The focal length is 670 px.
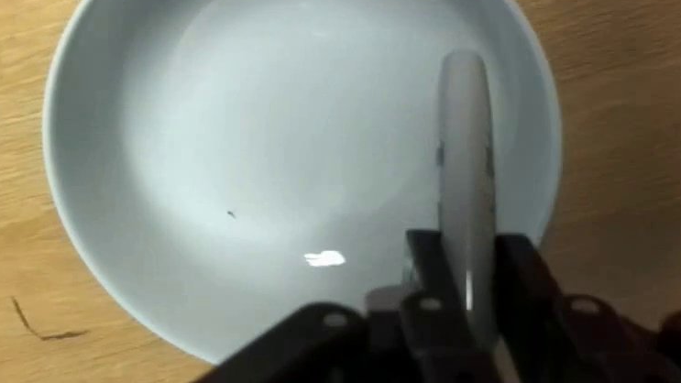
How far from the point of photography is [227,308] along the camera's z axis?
11.23 inches

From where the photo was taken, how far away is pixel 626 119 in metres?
0.286

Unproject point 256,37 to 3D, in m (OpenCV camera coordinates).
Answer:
(-0.034, -0.062, 0.275)

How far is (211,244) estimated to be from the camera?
30.1cm

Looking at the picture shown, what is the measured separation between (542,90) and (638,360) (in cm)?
13.4

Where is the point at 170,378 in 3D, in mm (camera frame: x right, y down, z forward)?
(-87, 96, 339)

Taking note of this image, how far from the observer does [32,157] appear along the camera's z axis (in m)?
0.299

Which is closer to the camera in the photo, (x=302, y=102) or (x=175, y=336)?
(x=175, y=336)

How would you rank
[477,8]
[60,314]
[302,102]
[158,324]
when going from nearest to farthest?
[477,8] < [158,324] < [302,102] < [60,314]

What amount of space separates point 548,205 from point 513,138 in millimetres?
33

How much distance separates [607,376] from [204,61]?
21.9 cm

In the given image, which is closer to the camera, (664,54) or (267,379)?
(267,379)

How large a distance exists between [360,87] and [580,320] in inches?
6.89

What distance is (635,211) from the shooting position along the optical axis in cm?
30.0

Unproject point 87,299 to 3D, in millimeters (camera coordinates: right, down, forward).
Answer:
(-123, 52, 324)

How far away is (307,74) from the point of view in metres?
0.280

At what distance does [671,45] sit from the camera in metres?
0.276

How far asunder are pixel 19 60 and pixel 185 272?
0.113 metres

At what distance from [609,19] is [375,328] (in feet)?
0.653

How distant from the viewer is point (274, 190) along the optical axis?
11.70 inches

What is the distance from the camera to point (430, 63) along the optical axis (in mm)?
275

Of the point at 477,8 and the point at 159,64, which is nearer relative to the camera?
the point at 477,8

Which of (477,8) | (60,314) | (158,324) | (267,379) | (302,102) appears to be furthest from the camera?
(60,314)
